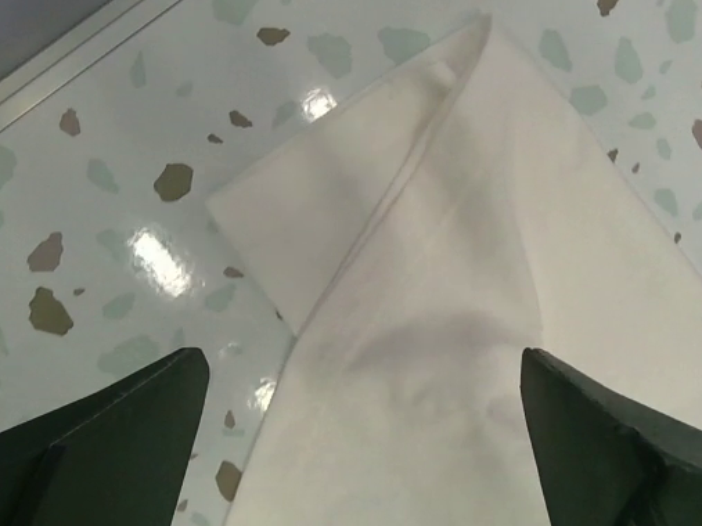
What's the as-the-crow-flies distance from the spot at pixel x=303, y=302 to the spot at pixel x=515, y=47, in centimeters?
15.2 cm

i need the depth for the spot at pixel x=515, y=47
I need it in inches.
9.5 in

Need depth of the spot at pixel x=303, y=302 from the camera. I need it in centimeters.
25.3 cm

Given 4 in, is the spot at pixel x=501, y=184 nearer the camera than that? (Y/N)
N

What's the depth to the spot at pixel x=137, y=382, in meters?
0.116 m

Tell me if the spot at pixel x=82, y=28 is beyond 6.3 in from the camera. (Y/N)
Y

